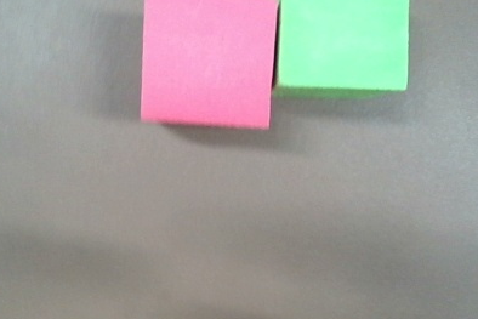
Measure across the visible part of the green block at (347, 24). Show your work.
Actual size ≈ 6.0 cm
Edges: (280, 23), (408, 26)
Size in the image = √((408 - 280)² + (26 - 23)²) = 128 px
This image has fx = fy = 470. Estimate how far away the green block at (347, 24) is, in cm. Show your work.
Depth = focal length · actual size / size in the image = 470 · 6.0 / 128 = 22.0 cm
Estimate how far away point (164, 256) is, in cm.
28.7
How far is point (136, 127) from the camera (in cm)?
27.6
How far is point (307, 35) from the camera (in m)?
0.22
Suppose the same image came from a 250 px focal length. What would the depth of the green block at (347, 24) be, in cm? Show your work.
Depth = focal length · actual size / size in the image = 250 · 6.0 / 128 = 11.7 cm
